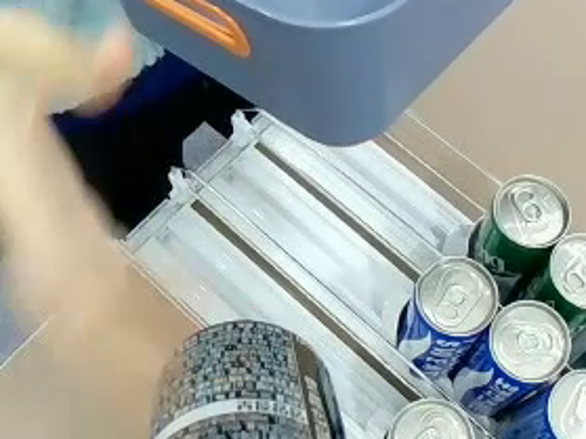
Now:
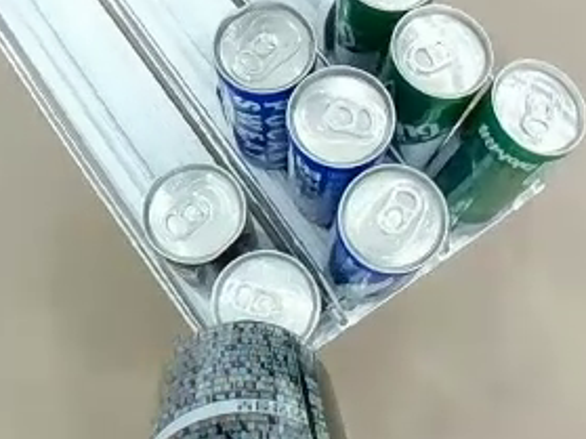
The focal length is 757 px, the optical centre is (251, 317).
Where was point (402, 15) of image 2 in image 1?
[549, 250]
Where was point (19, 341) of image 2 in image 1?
out of view
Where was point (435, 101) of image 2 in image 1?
[582, 311]
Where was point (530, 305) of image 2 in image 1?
out of view
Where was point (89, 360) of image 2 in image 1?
out of view
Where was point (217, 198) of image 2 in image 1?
[448, 425]
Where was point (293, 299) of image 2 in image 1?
out of view
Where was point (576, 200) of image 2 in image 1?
out of view
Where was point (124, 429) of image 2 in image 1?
out of view
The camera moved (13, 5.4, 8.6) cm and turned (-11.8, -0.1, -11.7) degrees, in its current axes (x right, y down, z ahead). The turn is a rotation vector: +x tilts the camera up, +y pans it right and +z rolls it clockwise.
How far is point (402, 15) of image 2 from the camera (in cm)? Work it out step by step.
Same point in image 1: (549, 250)
Lens distortion: too large to triangulate
Estimated depth ≈ 36.0 cm
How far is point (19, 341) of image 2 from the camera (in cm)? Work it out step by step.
Same point in image 1: out of view, so can't triangulate
Estimated depth ≈ 49.2 cm
